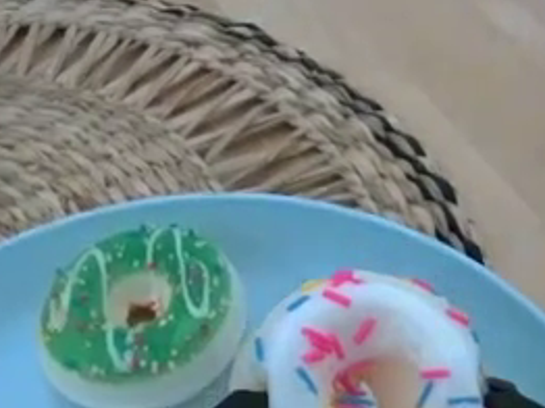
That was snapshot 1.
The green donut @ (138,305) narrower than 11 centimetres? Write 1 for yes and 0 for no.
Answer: 1
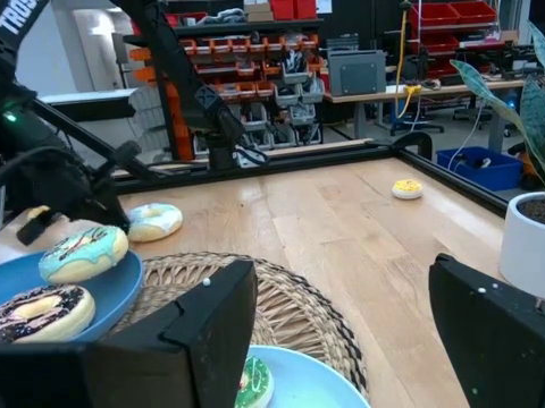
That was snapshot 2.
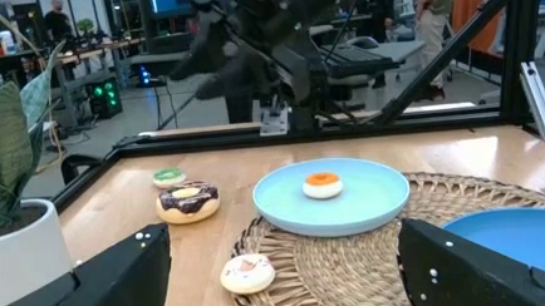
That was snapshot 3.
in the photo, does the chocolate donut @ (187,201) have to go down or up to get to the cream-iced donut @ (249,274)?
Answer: down
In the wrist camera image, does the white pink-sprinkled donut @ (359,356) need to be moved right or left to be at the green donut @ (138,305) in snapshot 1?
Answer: left
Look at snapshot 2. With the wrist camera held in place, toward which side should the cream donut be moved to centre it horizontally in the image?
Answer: right
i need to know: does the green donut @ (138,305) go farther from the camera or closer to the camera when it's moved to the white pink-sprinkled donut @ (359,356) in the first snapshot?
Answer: closer
